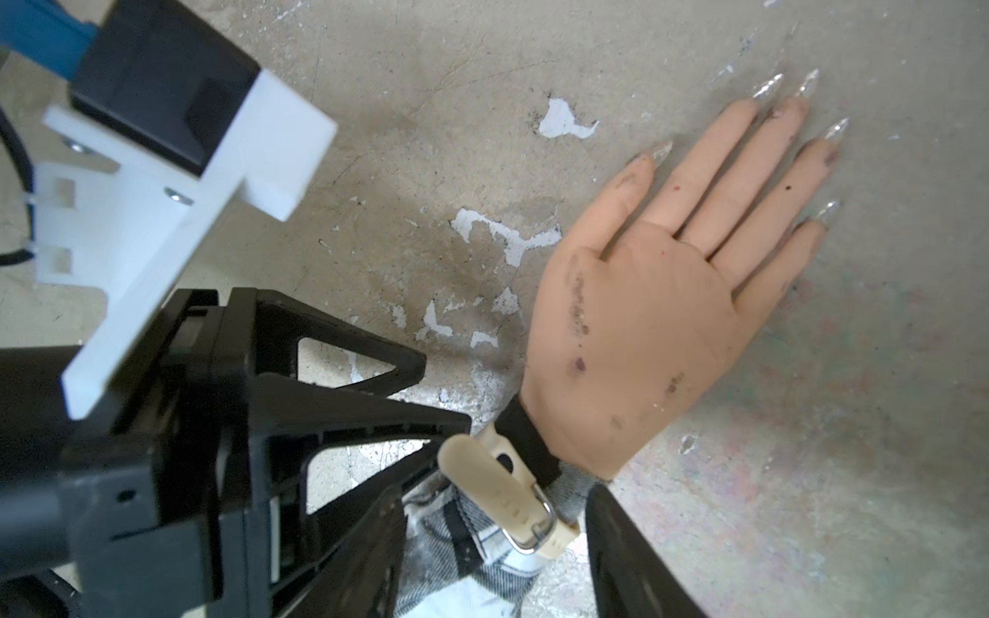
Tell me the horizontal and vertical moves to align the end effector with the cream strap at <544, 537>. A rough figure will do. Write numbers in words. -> eighteen millimetres right and thirty-six millimetres down
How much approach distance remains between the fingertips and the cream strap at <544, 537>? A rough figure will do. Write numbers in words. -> fifteen millimetres
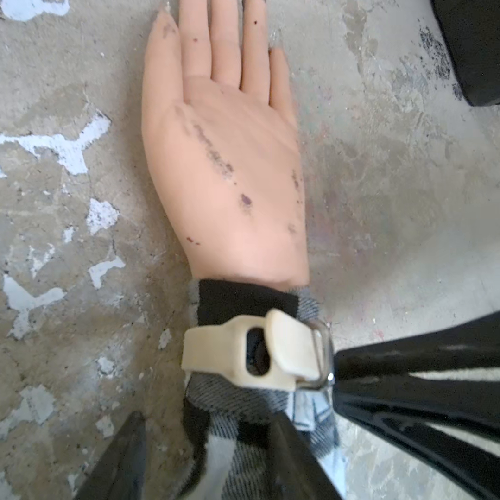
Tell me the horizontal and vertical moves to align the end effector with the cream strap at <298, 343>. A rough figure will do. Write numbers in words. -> twenty-nine millimetres right and nineteen millimetres up
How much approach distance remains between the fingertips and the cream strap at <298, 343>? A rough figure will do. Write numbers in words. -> sixteen millimetres
